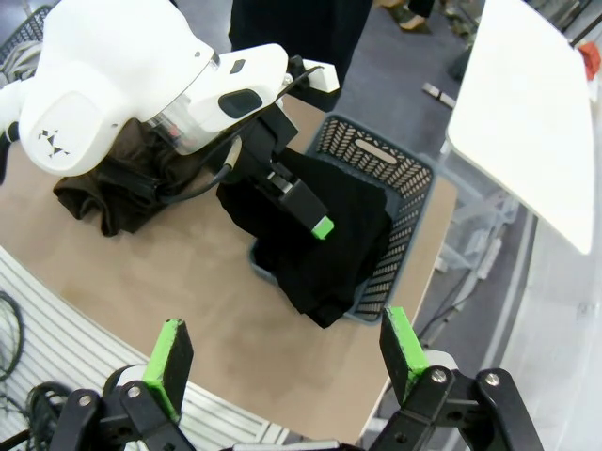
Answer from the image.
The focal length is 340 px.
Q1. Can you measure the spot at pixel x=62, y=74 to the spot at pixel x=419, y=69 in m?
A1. Around 2.247 metres.

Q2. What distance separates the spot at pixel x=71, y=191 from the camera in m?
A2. Around 0.522 metres.

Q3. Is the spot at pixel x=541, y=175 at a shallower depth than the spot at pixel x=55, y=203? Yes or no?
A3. No.

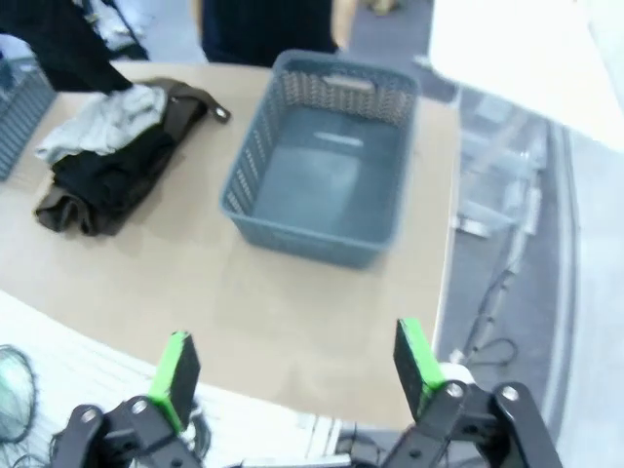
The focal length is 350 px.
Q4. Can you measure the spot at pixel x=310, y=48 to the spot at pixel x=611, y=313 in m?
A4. Around 1.448 metres.

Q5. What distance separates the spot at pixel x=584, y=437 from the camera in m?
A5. Around 0.922 metres.

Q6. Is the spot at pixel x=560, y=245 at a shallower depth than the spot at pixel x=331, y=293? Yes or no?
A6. No.

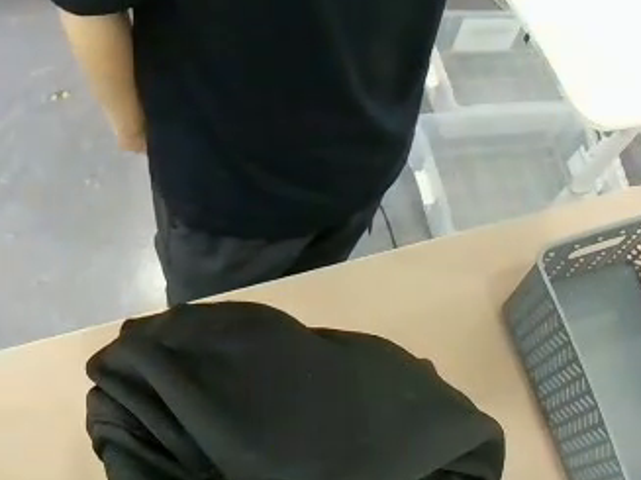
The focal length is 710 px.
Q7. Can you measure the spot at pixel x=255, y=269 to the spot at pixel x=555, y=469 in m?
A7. Around 0.444 metres.

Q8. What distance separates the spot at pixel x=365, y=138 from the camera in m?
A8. Around 0.756 metres.

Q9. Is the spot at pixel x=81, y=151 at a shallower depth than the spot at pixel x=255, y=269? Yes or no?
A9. No.

